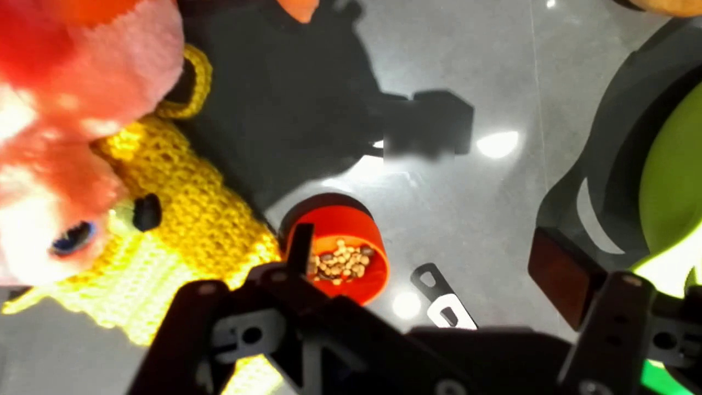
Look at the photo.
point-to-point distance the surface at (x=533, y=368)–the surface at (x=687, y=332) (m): 0.059
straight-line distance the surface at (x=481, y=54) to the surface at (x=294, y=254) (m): 0.177
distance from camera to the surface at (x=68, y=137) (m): 0.173
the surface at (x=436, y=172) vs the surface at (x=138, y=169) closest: surface at (x=138, y=169)
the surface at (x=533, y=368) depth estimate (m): 0.084
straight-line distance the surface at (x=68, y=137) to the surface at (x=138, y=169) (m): 0.037
